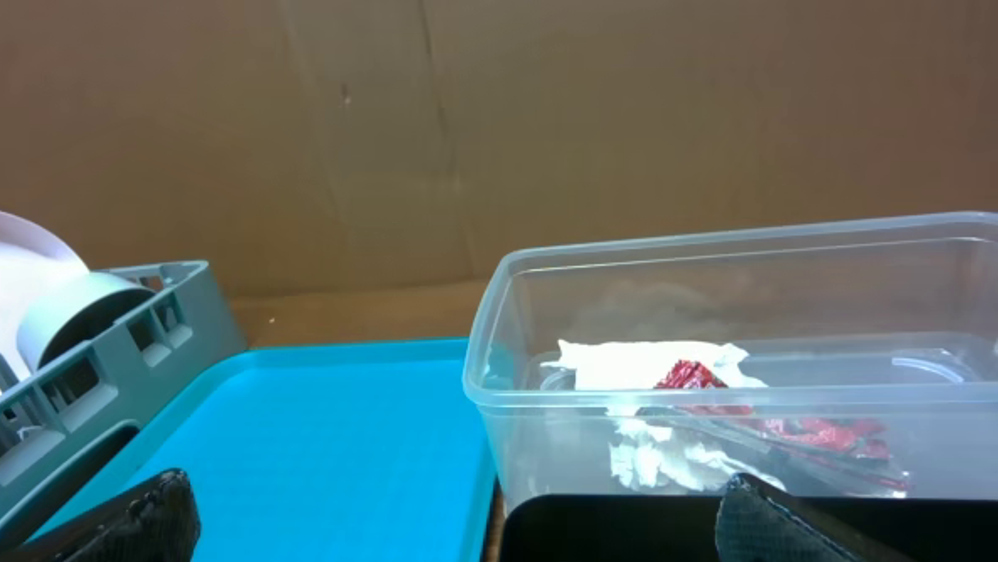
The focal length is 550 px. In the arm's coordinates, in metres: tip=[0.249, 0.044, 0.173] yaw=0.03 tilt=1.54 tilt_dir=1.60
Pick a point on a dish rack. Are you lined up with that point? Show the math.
Dish rack: pixel (34, 438)
Spot straight below the gripper: below the picture
Error right in the picture ~ -0.322 m
Error up in the picture ~ 0.228 m
Picture right, in the arm's axes = (cos(yaw), sin(yaw)) = (cos(0.03), sin(0.03)) = (1.000, 0.030)
Picture up, in the arm's axes = (-sin(yaw), cos(yaw)) = (-0.030, 1.000)
Move = error right * picture right + error up * picture up = -0.322 * (1.000, 0.030) + 0.228 * (-0.030, 1.000) = (-0.329, 0.218) m
New position = tip + move = (0.249, 0.044) + (-0.329, 0.218) = (-0.080, 0.262) m
Length of the move = sqrt((-0.329)**2 + 0.218**2) = 0.395 m
Lined up (within 0.02 m)? 0.395 >= 0.02, so no
